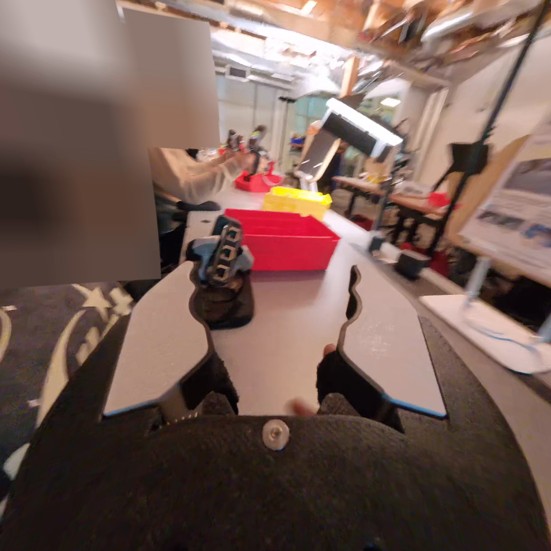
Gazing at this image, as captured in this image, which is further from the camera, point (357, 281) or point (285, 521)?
point (357, 281)

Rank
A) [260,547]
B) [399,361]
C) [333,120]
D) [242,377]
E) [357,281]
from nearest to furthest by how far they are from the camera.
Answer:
[260,547]
[399,361]
[357,281]
[242,377]
[333,120]

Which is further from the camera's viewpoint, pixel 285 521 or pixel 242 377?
pixel 242 377

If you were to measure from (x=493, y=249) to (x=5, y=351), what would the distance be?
0.721 meters

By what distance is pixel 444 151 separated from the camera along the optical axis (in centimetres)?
475.5

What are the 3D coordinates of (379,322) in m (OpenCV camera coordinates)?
(0.038, 0.017, 0.085)

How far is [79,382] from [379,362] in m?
0.086

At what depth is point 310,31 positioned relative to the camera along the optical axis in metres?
3.782

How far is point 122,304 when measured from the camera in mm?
338

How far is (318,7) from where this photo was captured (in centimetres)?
399.4

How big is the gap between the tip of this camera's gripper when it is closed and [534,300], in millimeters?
2340

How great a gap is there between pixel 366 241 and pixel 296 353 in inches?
27.02

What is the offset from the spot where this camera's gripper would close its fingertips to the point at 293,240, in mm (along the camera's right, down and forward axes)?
(44, -76, 404)

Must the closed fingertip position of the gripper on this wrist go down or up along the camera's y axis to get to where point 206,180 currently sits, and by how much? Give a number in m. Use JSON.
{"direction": "up", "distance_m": 0.401}

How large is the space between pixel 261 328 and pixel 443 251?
257.3 cm

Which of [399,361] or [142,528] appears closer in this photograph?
[142,528]

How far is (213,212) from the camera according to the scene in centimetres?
99.4

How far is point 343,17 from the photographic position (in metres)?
4.112

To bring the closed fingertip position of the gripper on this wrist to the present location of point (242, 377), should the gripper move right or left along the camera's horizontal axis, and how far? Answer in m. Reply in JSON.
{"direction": "left", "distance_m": 0.046}

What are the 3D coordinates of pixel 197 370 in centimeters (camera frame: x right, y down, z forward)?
(-2.3, 2.8, 6.7)

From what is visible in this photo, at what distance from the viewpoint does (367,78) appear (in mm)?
4887

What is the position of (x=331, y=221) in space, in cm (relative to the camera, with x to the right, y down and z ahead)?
(27.3, -26.2, 112.7)

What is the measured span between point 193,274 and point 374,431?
9.5cm

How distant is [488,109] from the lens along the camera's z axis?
410.2 cm

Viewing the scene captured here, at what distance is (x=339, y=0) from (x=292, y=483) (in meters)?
6.221

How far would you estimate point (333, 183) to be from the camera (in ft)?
15.024

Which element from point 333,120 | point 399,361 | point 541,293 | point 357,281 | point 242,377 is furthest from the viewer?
point 541,293
